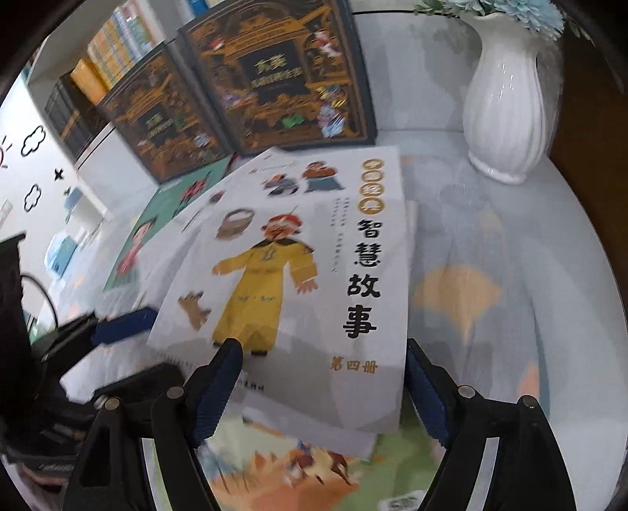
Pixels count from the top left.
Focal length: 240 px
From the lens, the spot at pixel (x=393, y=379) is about 0.098 m away.
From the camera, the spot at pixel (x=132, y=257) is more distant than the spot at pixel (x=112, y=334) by 0.131 m.
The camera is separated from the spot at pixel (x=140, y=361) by 0.163 m.
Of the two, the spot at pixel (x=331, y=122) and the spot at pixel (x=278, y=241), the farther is the spot at pixel (x=331, y=122).
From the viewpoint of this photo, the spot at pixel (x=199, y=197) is 0.262 m away.
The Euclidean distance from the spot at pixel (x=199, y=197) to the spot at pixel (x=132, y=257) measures 0.128 m.
